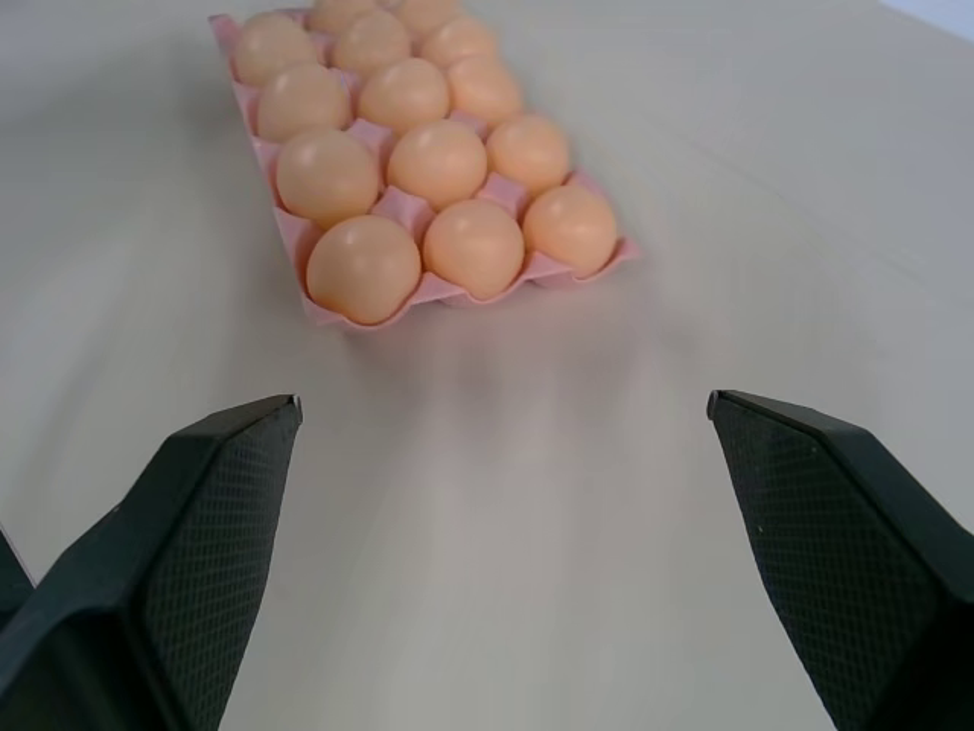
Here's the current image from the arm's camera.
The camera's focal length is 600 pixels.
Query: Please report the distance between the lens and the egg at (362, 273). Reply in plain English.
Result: The z-distance from the camera to the egg at (362, 273) is 20.0 centimeters.
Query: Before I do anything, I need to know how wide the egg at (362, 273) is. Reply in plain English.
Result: The physical width of the egg at (362, 273) comes out to 3.6 centimeters.
